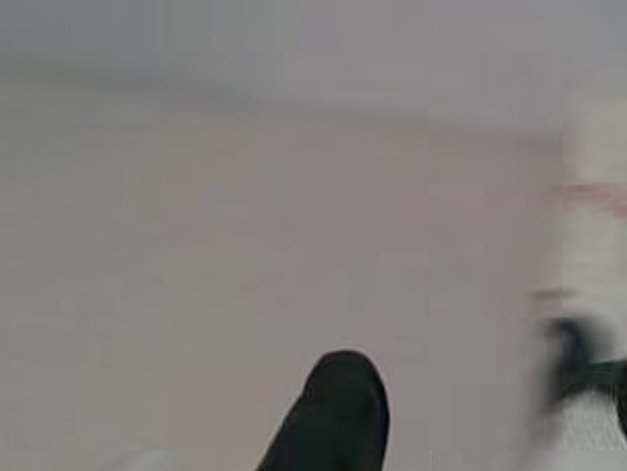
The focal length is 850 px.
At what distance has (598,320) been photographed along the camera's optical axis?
69.0 centimetres

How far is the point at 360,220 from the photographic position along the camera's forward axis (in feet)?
2.983

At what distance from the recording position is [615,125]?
0.963m

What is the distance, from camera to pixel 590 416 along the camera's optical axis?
1.914 ft

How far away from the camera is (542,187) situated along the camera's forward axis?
0.971 meters

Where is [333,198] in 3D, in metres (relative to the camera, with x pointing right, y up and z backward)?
(0.024, 0.041, -0.948)

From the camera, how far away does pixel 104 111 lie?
111.3 cm

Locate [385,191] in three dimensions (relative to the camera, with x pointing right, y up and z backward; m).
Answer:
(0.082, 0.049, -0.958)

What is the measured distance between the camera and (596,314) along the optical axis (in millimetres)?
697

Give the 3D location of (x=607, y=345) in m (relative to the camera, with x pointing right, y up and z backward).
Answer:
(0.237, -0.089, -0.657)

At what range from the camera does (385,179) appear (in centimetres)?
98.1

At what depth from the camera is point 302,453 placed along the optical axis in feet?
0.259
